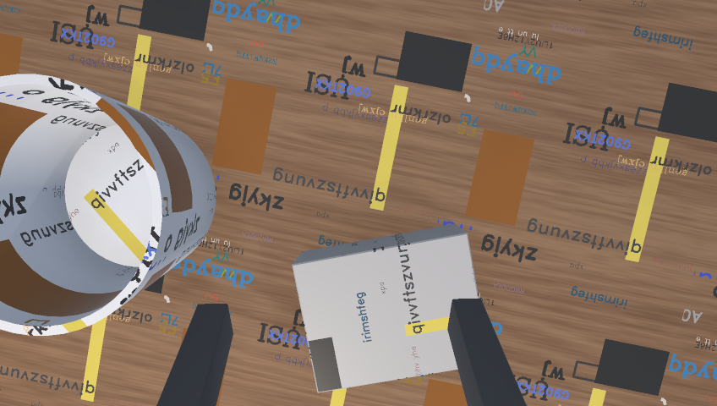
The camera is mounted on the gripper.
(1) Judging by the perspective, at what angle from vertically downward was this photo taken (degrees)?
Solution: 5°
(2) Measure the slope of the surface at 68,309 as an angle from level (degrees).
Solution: 86°
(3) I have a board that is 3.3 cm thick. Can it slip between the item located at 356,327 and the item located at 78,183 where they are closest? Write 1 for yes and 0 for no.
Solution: 1
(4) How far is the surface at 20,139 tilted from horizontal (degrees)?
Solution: 85°
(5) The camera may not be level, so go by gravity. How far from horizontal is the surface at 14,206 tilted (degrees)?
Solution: 85°
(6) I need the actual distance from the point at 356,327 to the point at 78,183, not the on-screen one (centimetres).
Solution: 21.9 cm
